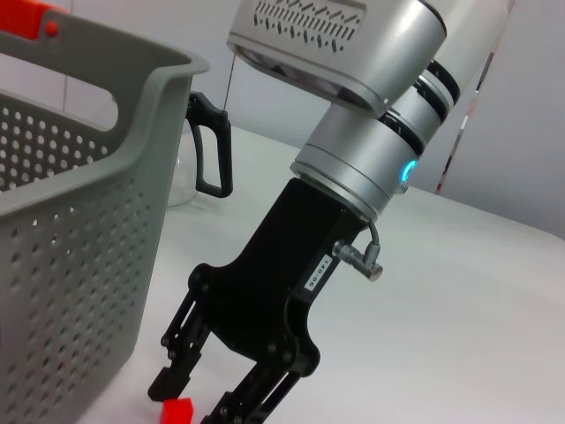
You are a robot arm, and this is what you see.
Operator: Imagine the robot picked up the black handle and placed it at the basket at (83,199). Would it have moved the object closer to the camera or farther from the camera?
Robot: closer
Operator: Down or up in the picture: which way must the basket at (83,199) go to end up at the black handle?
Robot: up
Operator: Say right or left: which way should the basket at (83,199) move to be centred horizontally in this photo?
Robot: right
